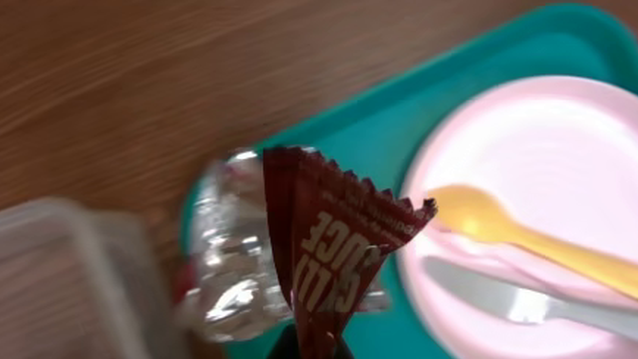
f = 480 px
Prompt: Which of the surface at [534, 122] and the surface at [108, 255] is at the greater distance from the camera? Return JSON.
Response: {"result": "surface at [534, 122]"}

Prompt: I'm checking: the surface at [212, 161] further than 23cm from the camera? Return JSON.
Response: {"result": true}

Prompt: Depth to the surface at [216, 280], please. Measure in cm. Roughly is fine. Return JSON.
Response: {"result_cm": 27}

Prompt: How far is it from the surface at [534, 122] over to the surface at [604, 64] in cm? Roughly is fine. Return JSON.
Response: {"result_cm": 6}

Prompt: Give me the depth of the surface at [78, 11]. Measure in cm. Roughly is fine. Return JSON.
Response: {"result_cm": 31}

